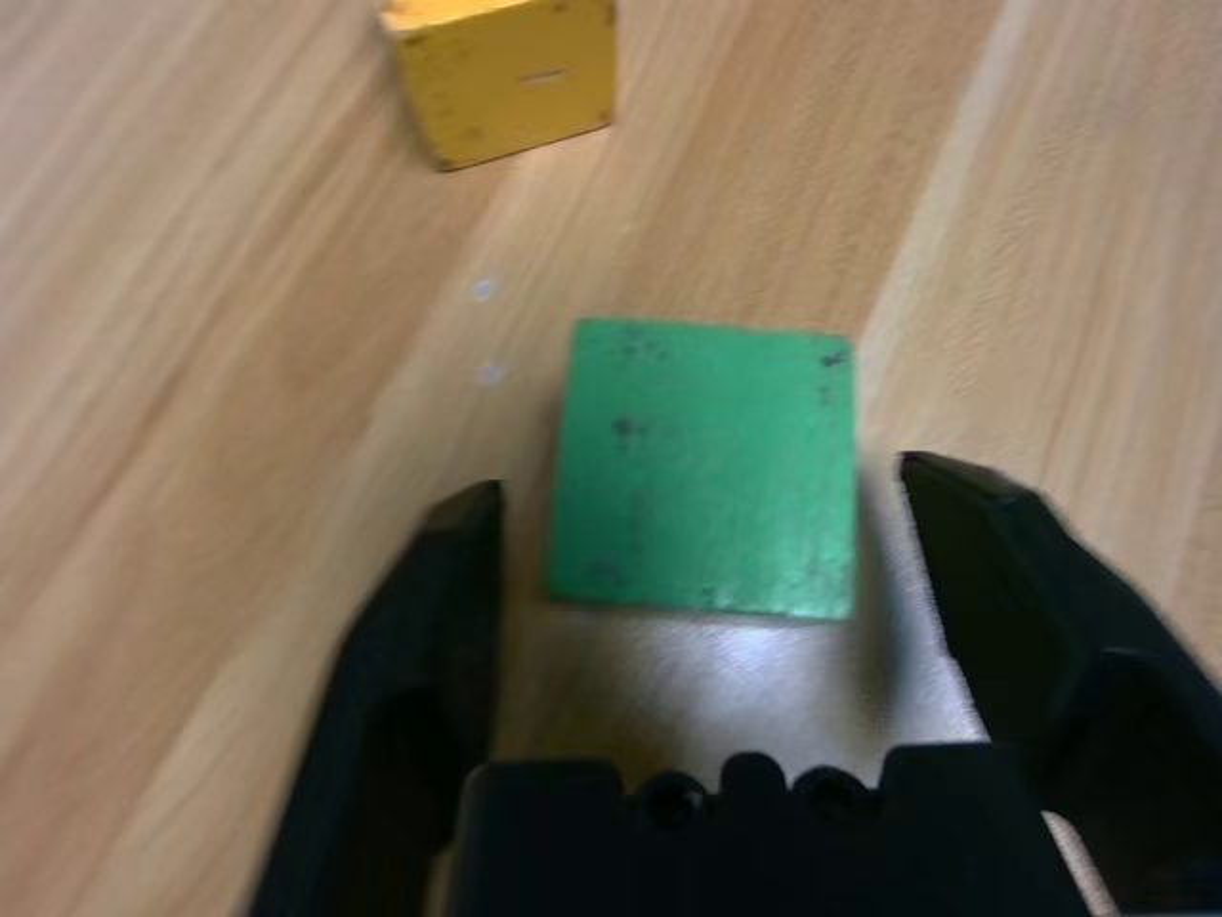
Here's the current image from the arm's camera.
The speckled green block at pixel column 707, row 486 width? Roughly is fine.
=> I'd put it at 4 centimetres.
